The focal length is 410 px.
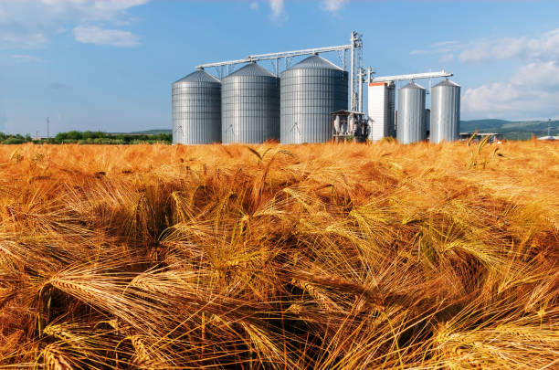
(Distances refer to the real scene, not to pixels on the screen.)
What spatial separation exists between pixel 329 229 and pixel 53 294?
1.08m

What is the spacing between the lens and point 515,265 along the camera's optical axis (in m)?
1.86

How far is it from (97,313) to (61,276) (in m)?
0.23

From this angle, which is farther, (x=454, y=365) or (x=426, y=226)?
(x=426, y=226)

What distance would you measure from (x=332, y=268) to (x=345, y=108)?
43.3 meters

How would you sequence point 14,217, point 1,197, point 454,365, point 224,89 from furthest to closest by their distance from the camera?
1. point 224,89
2. point 1,197
3. point 14,217
4. point 454,365

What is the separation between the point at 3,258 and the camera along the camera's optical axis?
57.4 inches

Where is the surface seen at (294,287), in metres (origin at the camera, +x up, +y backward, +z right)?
(-0.42, -1.67, 0.06)

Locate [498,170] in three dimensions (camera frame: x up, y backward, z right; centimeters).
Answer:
(14, -400, 216)

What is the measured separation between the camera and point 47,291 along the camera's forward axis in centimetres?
137

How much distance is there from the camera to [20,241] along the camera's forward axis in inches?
59.9

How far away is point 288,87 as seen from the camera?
4238 centimetres

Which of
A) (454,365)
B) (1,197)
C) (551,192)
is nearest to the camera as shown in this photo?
(454,365)

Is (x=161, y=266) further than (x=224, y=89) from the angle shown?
No

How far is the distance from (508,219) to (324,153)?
293cm

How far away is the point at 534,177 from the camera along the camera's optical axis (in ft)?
11.4

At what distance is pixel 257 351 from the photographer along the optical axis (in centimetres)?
117

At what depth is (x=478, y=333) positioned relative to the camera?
1.13m

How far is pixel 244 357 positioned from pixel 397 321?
1.67ft

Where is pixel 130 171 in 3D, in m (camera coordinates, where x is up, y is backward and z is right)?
(0.11, -3.39, -1.25)

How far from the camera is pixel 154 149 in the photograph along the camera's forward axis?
615 centimetres

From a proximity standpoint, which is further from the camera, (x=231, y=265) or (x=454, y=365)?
(x=231, y=265)

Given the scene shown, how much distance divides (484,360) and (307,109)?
135ft
